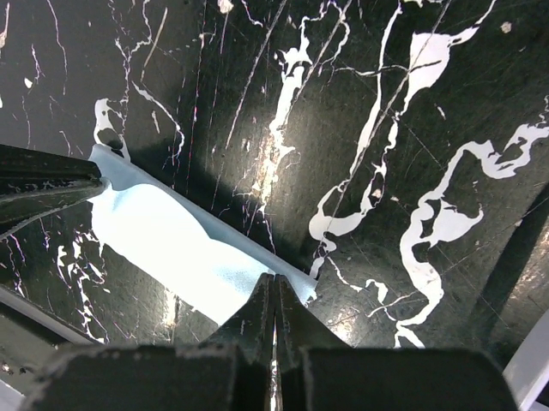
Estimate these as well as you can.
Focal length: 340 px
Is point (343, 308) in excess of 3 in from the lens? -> Yes.
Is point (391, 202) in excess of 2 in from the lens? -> Yes.
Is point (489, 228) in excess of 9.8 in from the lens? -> No.
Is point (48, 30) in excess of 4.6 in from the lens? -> Yes.
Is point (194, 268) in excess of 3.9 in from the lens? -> Yes.
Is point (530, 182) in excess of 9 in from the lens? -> No.
